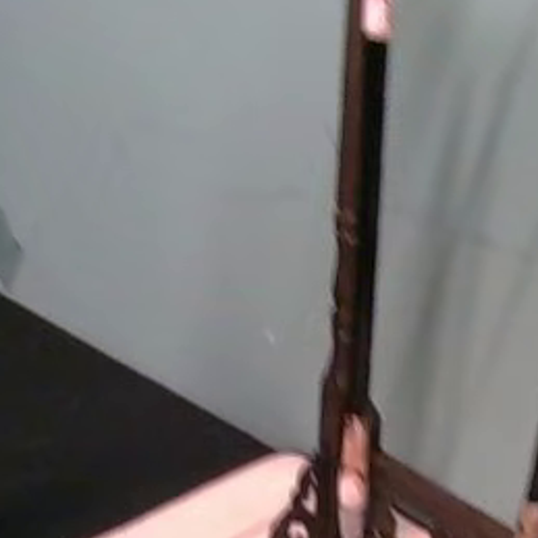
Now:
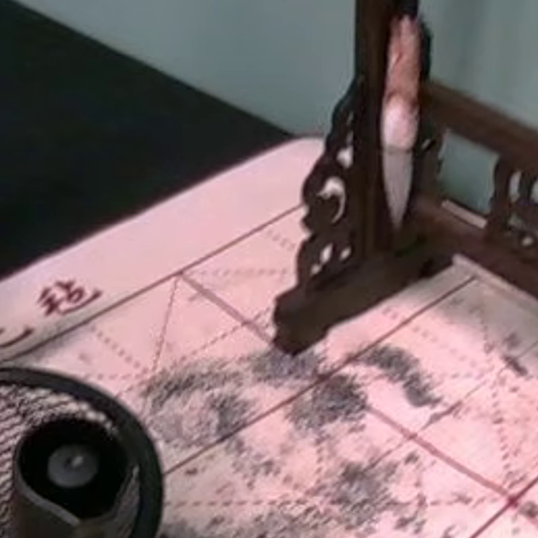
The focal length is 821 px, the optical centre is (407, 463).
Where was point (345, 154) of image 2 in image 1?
[309, 504]
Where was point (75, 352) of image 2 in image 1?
out of view
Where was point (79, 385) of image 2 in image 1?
out of view
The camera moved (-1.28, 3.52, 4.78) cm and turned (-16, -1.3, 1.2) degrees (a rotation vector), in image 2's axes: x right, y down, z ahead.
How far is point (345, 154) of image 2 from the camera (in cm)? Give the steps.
Same point in image 1: (309, 504)
Lens distortion: small
With the camera's turn undone = (309, 504) rotated by (16, 1.3, -1.2) degrees = (324, 273)
Disparity in y = 273 - 154 = 119 px
Pixels from centre = 273 - 463 = -190 px
Depth = (focal length * move down - pixels from centre * move ahead) / disparity = (821 * 3.52 - (-190) * 4.78) / 119 = (2889.92 - (-908.2)) / 119 = 3798.12 / 119 = 31.9 cm
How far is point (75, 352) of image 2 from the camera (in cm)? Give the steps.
Same point in image 1: out of view, so can't triangulate
Depth ~ 34.2 cm
